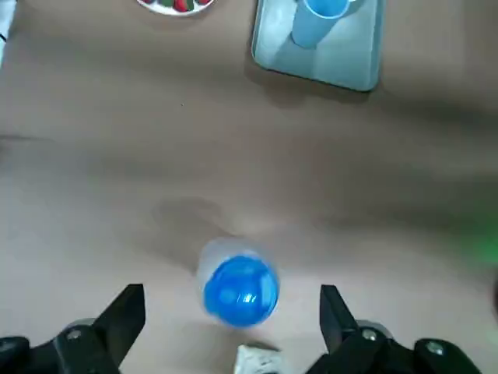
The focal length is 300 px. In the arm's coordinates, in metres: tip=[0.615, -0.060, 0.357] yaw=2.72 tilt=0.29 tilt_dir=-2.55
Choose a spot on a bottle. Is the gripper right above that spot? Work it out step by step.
Bottle: at (237, 280)
Spot straight below the gripper: (223, 263)
Error right in the image ≈ 0.013 m
Error up in the image ≈ -0.014 m
Image right, in the arm's axes = (cos(yaw), sin(yaw)) = (cos(2.72), sin(2.72)) = (-0.912, 0.409)
Image up, in the arm's axes = (-sin(yaw), cos(yaw)) = (-0.409, -0.912)
Move = error right × image right + error up × image up = 0.013 × (-0.912, 0.409) + (-0.014) × (-0.409, -0.912) = (-0.006, 0.018) m
New position = tip + move = (0.615, -0.060) + (-0.006, 0.018) = (0.609, -0.042) m
Length of the move = √((-0.006)² + 0.018²) = 0.019 m
Lined up (within 0.02 m)? 0.019 < 0.02, so yes
